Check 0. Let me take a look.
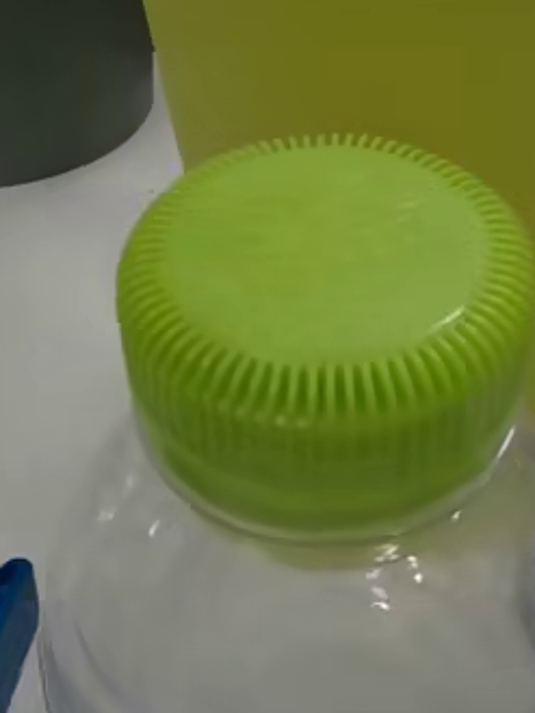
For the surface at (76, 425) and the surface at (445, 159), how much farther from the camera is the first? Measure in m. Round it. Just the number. 0.16
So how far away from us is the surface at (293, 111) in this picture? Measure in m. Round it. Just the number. 0.17
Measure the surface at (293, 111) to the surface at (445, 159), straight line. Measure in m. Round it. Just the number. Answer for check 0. 0.03
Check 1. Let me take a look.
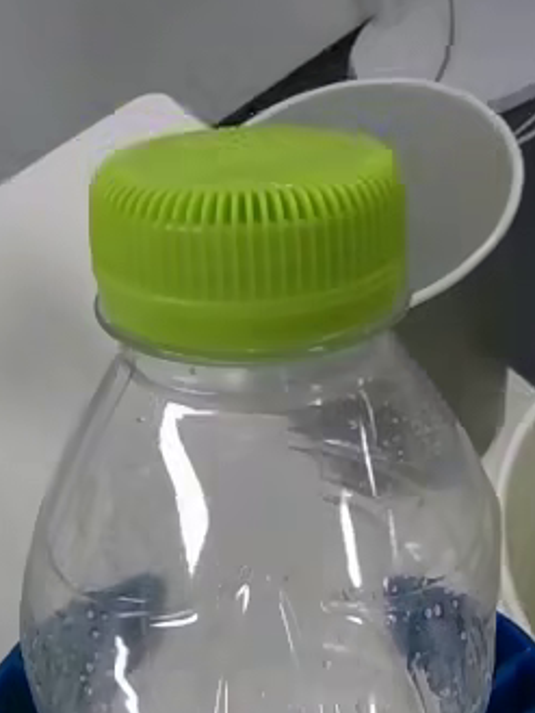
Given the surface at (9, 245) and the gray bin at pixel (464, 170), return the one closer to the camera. gray bin at pixel (464, 170)
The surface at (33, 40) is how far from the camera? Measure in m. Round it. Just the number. 1.85
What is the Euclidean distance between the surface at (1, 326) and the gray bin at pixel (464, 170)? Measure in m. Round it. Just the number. 0.53
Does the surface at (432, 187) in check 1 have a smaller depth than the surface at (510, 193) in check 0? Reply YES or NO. NO
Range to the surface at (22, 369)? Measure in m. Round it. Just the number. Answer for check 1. 0.83
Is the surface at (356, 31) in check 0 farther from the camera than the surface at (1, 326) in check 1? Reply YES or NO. NO
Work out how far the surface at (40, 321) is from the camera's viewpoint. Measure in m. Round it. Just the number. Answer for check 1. 0.87
